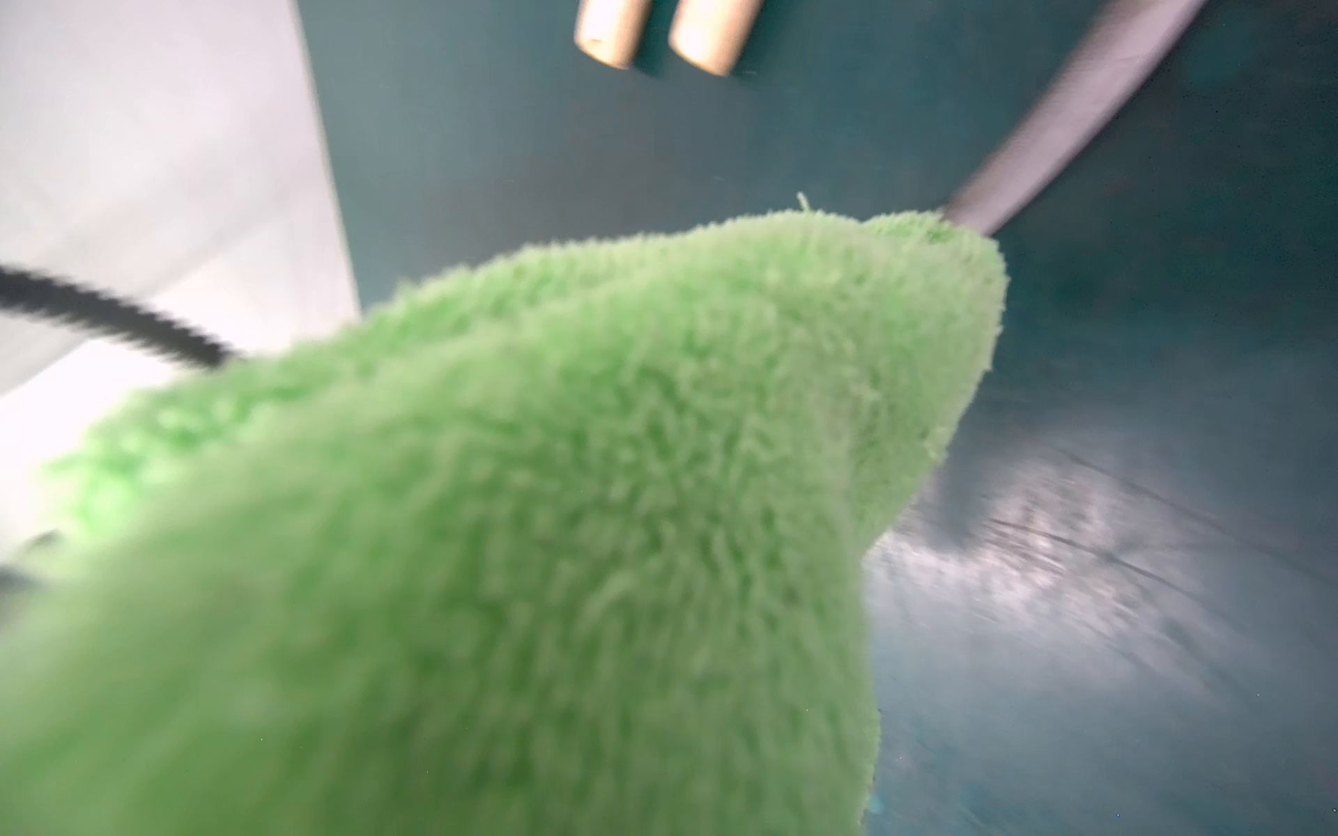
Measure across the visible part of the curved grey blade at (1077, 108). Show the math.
Real size ≈ 1.7 cm
Edges: (1050, 87), (1101, 128)
Apparent size = √((1101 − 1050)² + (128 − 87)²) = 65 px
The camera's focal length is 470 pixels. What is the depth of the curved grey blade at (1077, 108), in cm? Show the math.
Distance = focal length × real size / apparent size = 470 × 1.7 / 65 = 12.3 cm
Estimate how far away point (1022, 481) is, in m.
0.154
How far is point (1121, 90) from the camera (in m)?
0.120
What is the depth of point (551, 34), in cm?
25.3
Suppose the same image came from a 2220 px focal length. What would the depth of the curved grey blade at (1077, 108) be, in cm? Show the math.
Distance = focal length × real size / apparent size = 2220 × 1.7 / 65 = 58.1 cm
